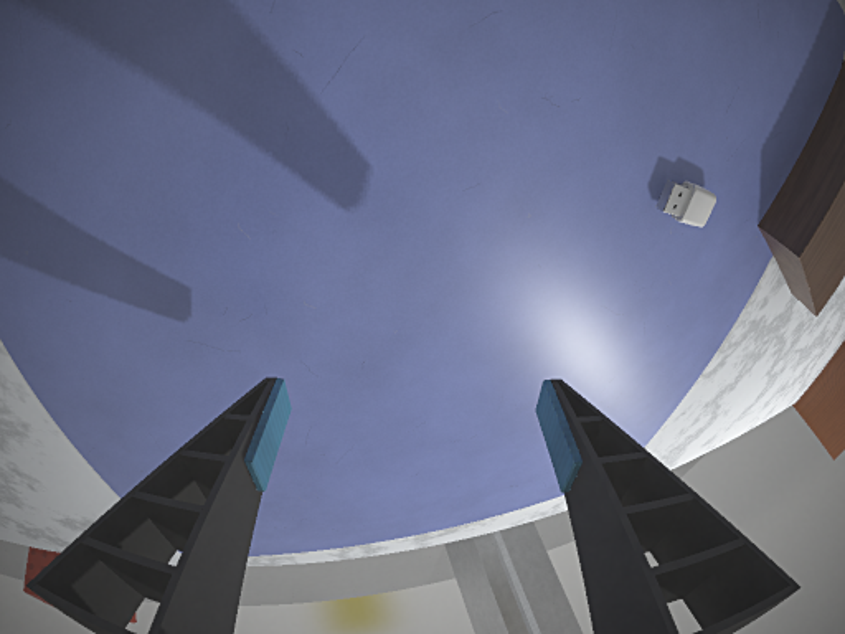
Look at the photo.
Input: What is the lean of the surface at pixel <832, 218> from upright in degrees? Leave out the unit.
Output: 89
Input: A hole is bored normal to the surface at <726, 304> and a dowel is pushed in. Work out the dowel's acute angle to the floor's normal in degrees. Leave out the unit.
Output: 0
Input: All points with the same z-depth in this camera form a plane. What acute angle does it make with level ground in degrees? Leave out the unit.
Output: 43
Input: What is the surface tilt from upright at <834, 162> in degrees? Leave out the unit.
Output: 0
